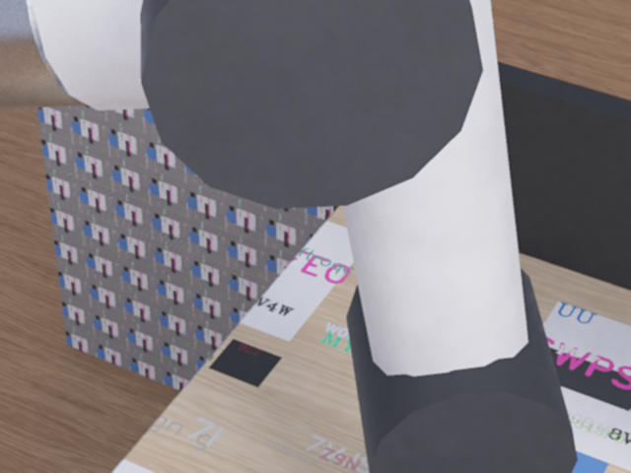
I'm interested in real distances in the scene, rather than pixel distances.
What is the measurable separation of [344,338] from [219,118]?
0.574 meters

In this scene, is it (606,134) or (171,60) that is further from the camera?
(606,134)

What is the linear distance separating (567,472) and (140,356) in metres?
1.391

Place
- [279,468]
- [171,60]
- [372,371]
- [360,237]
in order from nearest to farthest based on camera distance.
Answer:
1. [171,60]
2. [360,237]
3. [372,371]
4. [279,468]

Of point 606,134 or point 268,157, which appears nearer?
point 268,157

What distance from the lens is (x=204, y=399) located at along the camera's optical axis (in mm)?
978

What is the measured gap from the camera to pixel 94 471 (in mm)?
1990

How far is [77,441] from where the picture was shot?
202.7 cm

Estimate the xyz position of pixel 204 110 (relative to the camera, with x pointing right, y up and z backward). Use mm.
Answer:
(-30, 34, -452)

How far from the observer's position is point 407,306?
69.1 centimetres

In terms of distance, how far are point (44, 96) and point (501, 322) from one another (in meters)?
0.267

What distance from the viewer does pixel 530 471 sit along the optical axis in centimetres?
73.6

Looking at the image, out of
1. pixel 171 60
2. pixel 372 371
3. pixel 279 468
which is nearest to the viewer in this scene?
pixel 171 60

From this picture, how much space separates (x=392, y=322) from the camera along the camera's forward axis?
0.704 meters

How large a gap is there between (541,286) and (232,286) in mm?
899

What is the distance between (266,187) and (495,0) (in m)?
2.395

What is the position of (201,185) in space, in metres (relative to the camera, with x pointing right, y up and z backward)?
(-0.127, 0.057, -1.849)

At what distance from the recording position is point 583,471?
0.936 meters

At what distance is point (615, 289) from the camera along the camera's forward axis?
1055mm

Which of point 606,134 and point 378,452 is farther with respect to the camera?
point 606,134

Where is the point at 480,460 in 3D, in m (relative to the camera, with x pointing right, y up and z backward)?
(0.073, -0.099, -0.728)

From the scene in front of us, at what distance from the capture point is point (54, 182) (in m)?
1.972

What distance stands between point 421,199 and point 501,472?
152mm
